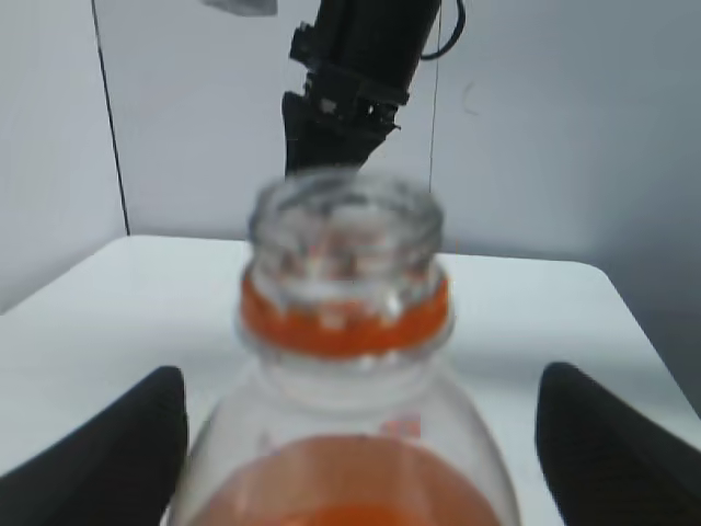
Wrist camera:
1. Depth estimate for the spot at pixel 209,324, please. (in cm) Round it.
Depth: 50 centimeters.
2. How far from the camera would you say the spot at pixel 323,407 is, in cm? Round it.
Its depth is about 37 centimeters.
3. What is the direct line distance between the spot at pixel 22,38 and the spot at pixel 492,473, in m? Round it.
Approximately 0.59 meters.
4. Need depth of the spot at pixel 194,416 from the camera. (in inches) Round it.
Around 15 inches.
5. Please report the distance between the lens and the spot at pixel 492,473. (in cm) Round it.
That's 33 centimeters.
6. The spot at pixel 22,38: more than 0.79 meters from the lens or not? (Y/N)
N
